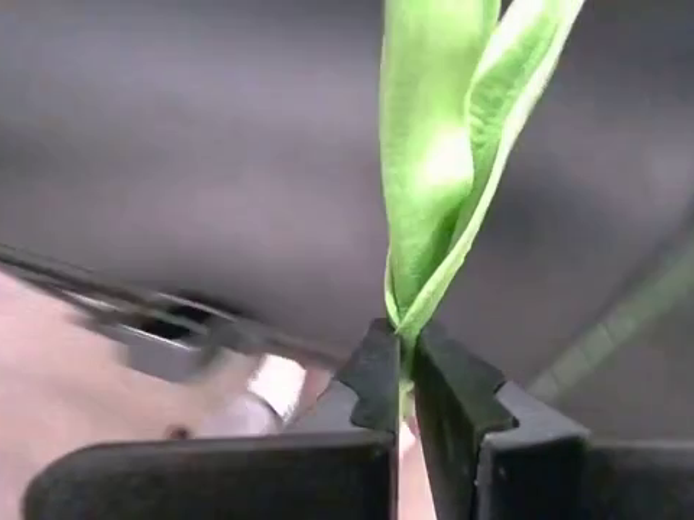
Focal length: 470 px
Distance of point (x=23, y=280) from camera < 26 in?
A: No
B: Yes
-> B
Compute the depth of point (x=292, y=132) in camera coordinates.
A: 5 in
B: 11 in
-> B
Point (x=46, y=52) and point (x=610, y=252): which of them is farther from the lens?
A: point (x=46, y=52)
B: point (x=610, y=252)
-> A
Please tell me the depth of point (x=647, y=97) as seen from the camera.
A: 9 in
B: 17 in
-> A
